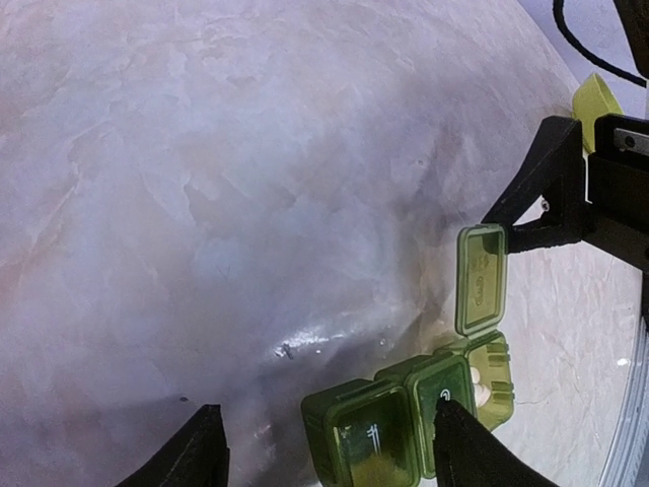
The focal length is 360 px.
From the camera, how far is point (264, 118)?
133 mm

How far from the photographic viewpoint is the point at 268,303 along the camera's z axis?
0.377ft

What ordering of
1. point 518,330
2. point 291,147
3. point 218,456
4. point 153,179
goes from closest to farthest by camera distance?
1. point 218,456
2. point 153,179
3. point 291,147
4. point 518,330

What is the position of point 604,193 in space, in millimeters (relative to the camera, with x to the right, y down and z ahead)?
(141, -26, 142)

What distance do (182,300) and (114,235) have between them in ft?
0.097

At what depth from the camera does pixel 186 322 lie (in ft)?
0.333

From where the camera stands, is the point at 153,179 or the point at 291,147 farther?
the point at 291,147

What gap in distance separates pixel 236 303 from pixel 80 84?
9.9 cm

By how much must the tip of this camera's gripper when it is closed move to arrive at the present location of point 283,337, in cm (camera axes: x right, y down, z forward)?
(-1.5, -2.0, 2.0)

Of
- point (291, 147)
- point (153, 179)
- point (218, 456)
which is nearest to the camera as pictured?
point (218, 456)

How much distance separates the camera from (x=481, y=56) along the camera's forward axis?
243 mm

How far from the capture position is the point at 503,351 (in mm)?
135

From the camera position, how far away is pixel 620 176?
12.9 cm

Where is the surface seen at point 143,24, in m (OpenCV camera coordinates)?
(-0.076, -0.092, 0.117)

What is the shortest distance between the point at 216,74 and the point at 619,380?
0.394 metres

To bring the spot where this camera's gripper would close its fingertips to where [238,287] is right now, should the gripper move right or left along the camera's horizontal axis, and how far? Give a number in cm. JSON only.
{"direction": "left", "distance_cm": 2.9}

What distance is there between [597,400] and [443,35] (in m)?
0.310

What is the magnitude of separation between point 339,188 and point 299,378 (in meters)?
0.073

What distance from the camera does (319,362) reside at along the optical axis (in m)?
0.118

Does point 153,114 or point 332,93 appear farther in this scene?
point 332,93

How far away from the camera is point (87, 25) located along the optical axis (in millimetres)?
105

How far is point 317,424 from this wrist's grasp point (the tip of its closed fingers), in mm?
4

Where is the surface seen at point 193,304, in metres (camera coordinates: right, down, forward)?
(-0.041, 0.019, 0.104)

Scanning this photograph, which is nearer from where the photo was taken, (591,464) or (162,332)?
(162,332)

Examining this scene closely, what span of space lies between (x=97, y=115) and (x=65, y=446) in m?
0.108

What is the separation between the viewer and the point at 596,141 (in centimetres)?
14.1

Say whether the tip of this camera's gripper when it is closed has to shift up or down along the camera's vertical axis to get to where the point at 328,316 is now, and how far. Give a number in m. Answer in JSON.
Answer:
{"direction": "up", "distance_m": 0.026}
